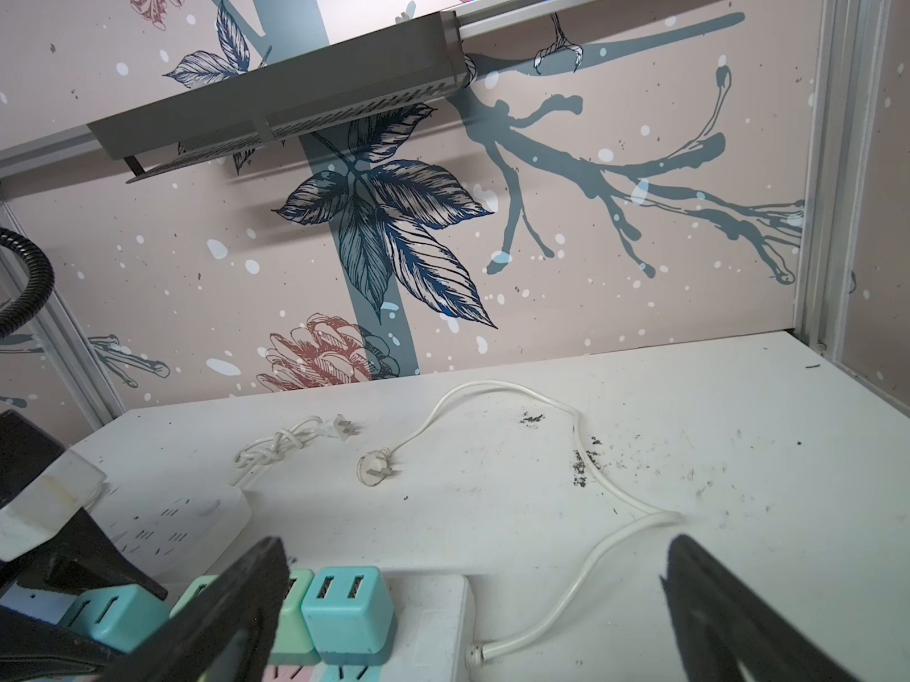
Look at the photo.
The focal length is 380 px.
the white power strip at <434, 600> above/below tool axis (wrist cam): Down by 16.4 centimetres
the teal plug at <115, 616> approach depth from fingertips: 6.0 centimetres
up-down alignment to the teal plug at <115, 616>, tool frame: Down by 13.2 centimetres
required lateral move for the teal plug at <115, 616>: Left
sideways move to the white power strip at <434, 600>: Left by 2.5 centimetres
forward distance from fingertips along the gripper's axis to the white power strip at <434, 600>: 8.6 centimetres
